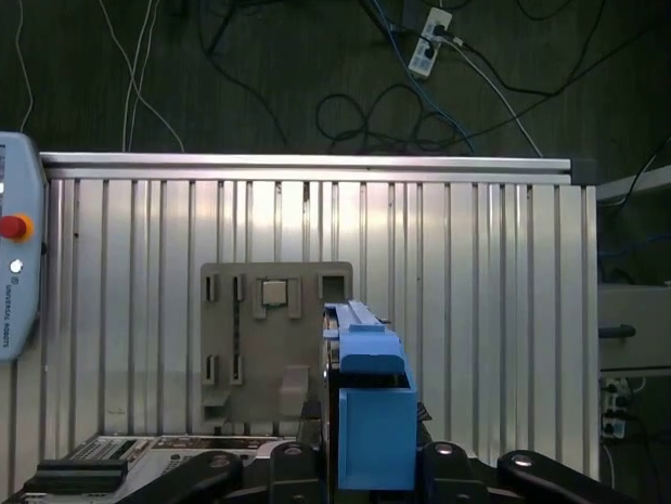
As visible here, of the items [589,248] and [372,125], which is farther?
[372,125]

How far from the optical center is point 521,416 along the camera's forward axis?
0.602m

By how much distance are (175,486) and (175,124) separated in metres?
1.527

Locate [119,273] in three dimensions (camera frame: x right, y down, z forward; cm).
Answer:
(-29.8, 3.0, 59.0)

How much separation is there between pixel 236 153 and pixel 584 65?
124.5 centimetres

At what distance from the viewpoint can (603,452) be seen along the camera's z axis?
1.436m

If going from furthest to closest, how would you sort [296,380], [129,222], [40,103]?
[40,103] → [129,222] → [296,380]

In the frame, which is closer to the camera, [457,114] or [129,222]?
[129,222]

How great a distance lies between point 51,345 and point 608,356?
1.178 m

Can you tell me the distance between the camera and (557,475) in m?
0.105

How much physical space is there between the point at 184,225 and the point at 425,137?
1.074 meters

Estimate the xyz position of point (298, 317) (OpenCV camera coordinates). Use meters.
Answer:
(-0.050, 0.088, 0.581)

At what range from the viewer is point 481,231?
0.611 meters

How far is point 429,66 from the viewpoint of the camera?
57.25 inches

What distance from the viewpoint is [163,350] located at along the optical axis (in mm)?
588

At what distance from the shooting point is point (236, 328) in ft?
1.908

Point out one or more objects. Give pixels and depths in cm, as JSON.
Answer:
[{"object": "disk", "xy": [372, 425], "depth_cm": 11.1}, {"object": "control pendant", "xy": [10, 260], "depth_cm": 54.6}]

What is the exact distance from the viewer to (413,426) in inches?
4.40
